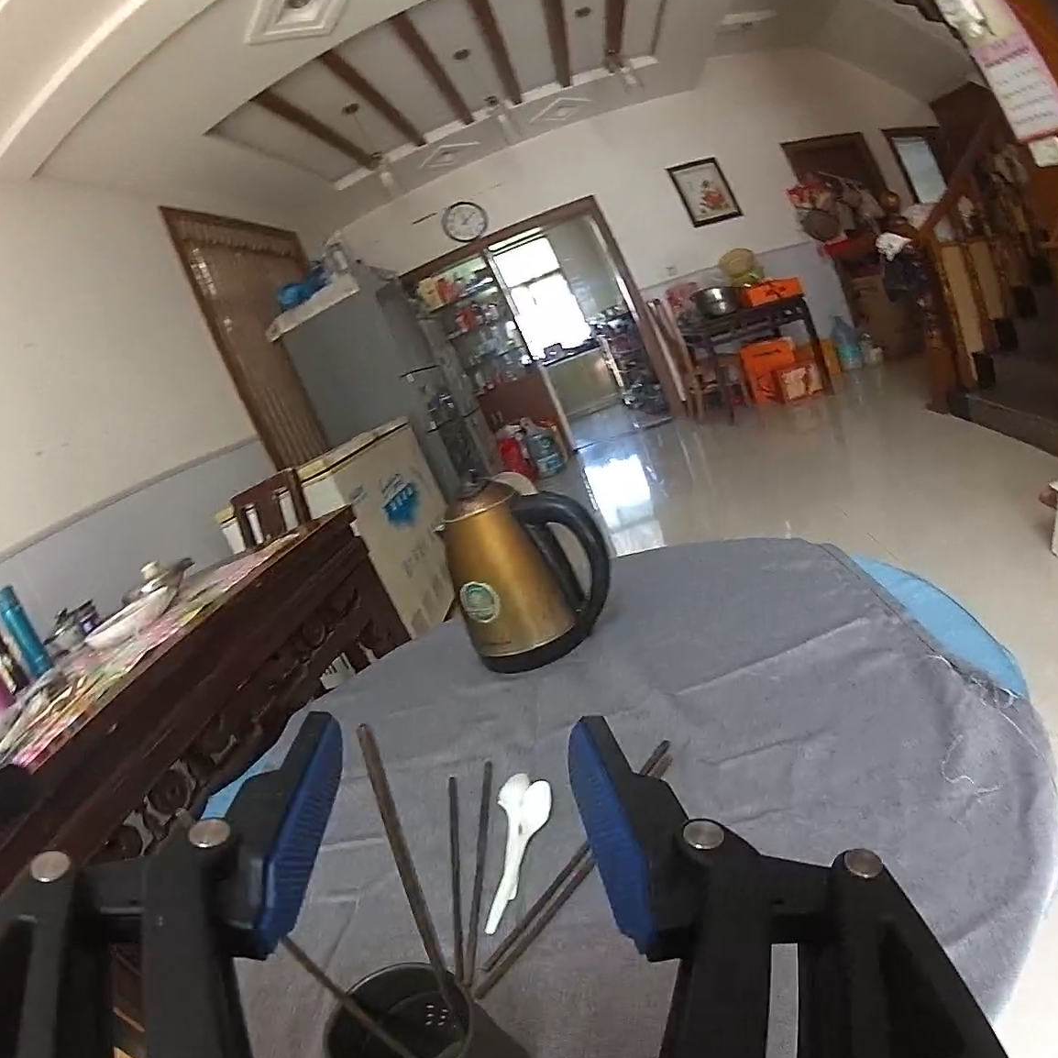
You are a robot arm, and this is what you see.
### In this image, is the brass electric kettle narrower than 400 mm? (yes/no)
yes

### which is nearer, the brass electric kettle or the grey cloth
the grey cloth

